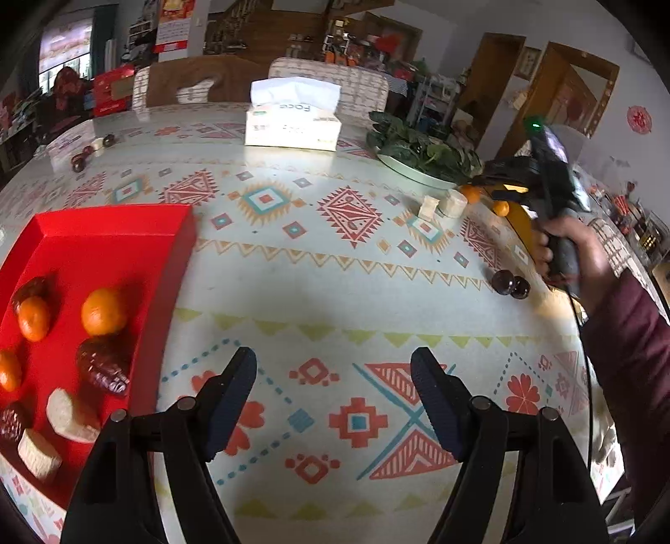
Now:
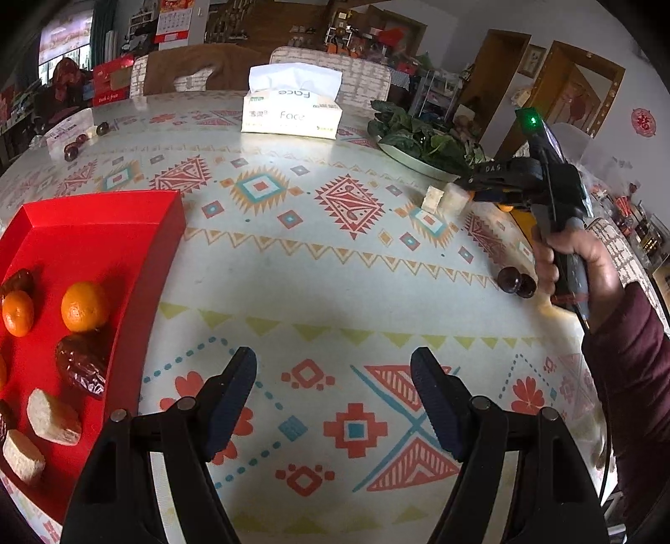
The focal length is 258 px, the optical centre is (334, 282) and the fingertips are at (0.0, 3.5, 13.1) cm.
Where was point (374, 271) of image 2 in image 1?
[373, 277]
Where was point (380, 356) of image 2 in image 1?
[380, 354]
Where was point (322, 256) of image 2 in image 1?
[325, 264]
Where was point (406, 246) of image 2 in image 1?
[403, 253]
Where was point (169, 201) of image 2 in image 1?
[182, 215]
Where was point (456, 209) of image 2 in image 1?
[452, 216]
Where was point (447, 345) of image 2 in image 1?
[443, 344]
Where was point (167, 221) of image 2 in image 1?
[180, 233]
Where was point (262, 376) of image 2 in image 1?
[271, 374]
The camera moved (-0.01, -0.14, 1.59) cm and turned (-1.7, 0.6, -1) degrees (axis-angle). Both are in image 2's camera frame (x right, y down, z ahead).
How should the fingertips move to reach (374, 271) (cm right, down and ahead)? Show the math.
In image 1: (373, 277)
Lens distortion: small
Without the rotation = (373, 277) rotated by (1.7, -0.6, 1) degrees = (370, 270)
Parallax in x = 370 - 374 = -4 px, too small to triangulate
Depth by eye ≈ 20.1 cm
Right of the camera = (x - centre x) × depth / focal length = (374 - 334) × 20.1 / 258 = 3.1 cm
Down from the camera = (y - centre y) × depth / focal length = (271 - 282) × 20.1 / 258 = -0.9 cm
From the fingertips = (right, down, depth) - fingertips = (3.1, -0.9, 20.1) - (0.0, 3.5, 13.1) = (3.1, -4.4, 7.0) cm
Between the fingers? no
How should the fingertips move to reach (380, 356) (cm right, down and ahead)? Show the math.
In image 1: (380, 354)
Lens distortion: too large to triangulate
Depth by eye ≈ 15.9 cm
Right of the camera ≈ 3.0 cm
Down from the camera ≈ 4.8 cm
From the fingertips = (right, down, depth) - fingertips = (3.0, 4.8, 15.9) - (0.0, 3.5, 13.1) = (3.0, 1.3, 2.8) cm
Between the fingers? no
